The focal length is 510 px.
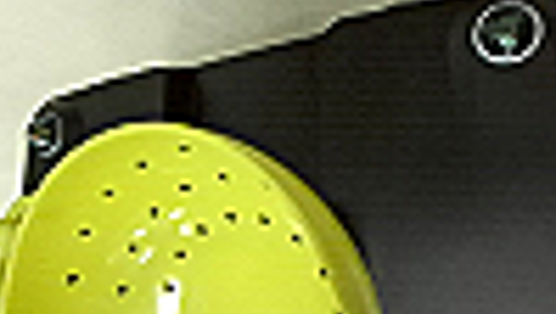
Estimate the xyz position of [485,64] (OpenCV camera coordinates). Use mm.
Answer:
(178, -80, 421)

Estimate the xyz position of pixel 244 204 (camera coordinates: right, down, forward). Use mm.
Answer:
(-11, 16, 172)

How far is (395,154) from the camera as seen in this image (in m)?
0.443

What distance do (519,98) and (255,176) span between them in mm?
327

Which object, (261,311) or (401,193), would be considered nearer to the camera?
(261,311)

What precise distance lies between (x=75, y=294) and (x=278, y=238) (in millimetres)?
73

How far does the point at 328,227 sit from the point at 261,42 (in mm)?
755

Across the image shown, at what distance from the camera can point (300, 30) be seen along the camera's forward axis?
2.784 feet

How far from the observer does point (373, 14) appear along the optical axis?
47.7 centimetres

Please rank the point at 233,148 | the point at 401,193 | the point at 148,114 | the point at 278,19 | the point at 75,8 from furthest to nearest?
the point at 75,8 > the point at 278,19 > the point at 148,114 > the point at 401,193 > the point at 233,148

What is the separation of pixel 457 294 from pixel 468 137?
131 millimetres

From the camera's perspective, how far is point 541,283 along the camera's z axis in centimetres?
37.2

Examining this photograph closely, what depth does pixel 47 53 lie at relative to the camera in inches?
43.95

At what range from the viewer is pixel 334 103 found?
1.568 ft

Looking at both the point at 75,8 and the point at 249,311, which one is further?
the point at 75,8

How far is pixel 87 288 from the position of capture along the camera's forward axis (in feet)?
0.601

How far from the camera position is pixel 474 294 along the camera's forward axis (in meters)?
0.395

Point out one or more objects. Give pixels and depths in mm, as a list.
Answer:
- lime-yellow bowl (171, 294): 185 mm
